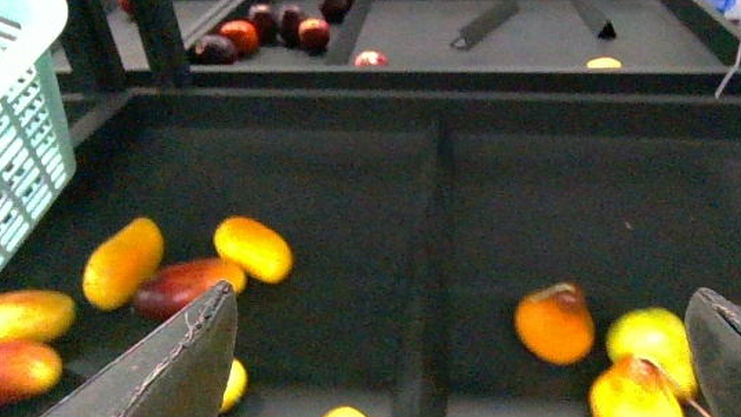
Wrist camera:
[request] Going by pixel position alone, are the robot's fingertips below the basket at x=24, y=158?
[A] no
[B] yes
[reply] B
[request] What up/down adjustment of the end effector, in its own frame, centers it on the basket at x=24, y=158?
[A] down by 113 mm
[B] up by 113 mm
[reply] A
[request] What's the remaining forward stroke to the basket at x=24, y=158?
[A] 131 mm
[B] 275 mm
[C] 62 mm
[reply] B
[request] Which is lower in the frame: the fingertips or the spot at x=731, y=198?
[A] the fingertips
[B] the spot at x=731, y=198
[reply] A
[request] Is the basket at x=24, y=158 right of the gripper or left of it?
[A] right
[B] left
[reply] B
